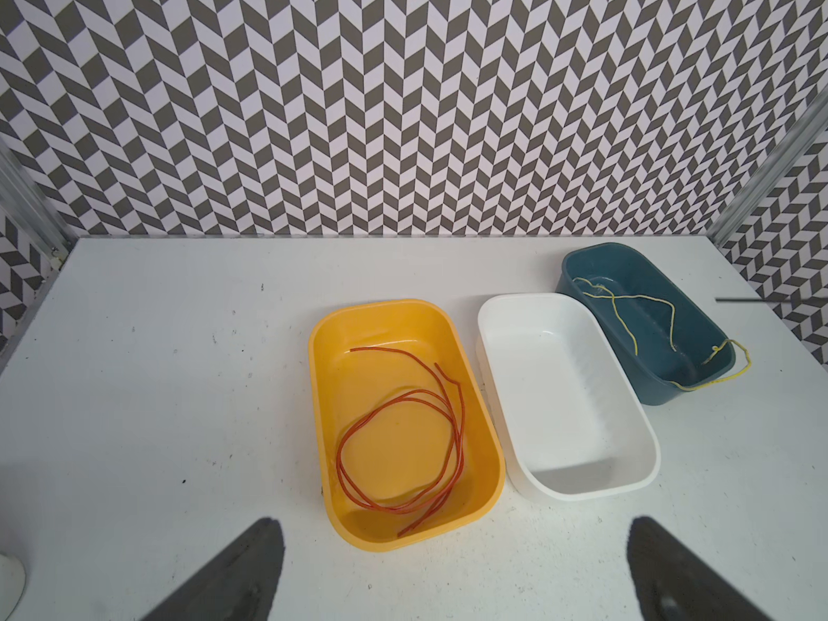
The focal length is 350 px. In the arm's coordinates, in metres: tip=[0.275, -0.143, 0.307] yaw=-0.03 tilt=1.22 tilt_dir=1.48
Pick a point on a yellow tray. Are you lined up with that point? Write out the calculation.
Yellow tray: pixel (384, 326)
Going straight down, the gripper lands: below the picture
Error right in the picture ≈ -0.035 m
Error up in the picture ≈ 0.301 m
Picture right, in the arm's axes = (cos(yaw), sin(yaw)) = (cos(-0.03), sin(-0.03)) = (1.000, -0.030)
Picture up, in the arm's axes = (-sin(yaw), cos(yaw)) = (0.030, 1.000)
Move = error right × picture right + error up × picture up = -0.035 × (1.000, -0.030) + 0.301 × (0.030, 1.000) = (-0.026, 0.302) m
Target = tip + move = (0.275, -0.143) + (-0.026, 0.302) = (0.249, 0.159) m
Length of the move = √((-0.026)² + 0.302²) = 0.303 m
Lined up (within 0.02 m)? 0.303 ≥ 0.02, so no
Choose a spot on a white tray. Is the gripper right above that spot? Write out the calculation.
White tray: pixel (558, 400)
Going straight down, the gripper lands: below the picture
Error right in the picture ≈ 0.210 m
Error up in the picture ≈ 0.240 m
Picture right, in the arm's axes = (cos(yaw), sin(yaw)) = (cos(-0.03), sin(-0.03)) = (1.000, -0.030)
Picture up, in the arm's axes = (-sin(yaw), cos(yaw)) = (0.030, 1.000)
Move = error right × picture right + error up × picture up = 0.210 × (1.000, -0.030) + 0.240 × (0.030, 1.000) = (0.217, 0.234) m
Target = tip + move = (0.275, -0.143) + (0.217, 0.234) = (0.492, 0.091) m
Length of the move = √(0.217² + 0.234²) = 0.319 m
Lined up (within 0.02 m)? 0.319 ≥ 0.02, so no
